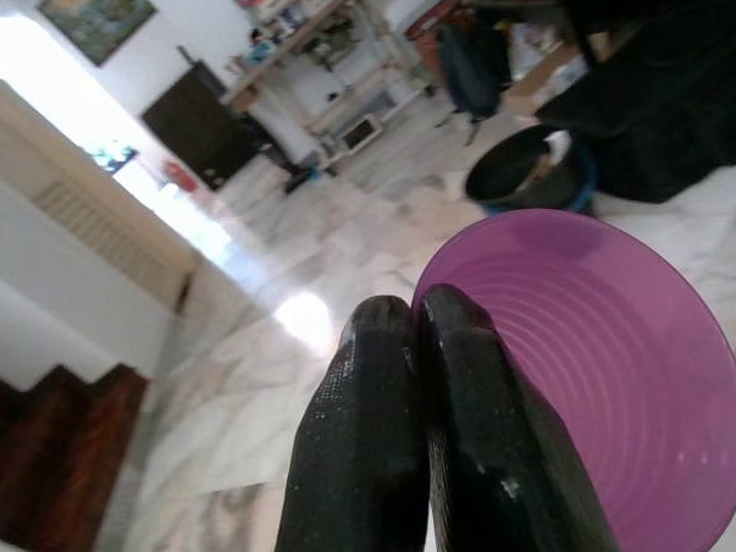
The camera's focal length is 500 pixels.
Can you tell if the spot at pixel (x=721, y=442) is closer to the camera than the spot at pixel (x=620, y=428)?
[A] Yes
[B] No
[A] Yes
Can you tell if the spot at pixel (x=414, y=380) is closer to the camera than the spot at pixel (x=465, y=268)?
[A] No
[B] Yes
[B] Yes
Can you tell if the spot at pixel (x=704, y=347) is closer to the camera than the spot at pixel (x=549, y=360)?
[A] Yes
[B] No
[A] Yes
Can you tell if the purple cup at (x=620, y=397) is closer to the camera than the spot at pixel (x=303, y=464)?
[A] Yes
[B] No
[B] No
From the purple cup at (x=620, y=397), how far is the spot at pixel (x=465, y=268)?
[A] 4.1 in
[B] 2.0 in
[B] 2.0 in
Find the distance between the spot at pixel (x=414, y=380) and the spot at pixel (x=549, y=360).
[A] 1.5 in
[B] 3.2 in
[B] 3.2 in
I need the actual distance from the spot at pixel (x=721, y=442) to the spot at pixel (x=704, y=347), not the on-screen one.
0.8 in
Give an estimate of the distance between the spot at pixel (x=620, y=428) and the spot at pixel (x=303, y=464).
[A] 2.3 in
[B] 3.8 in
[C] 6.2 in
[B] 3.8 in
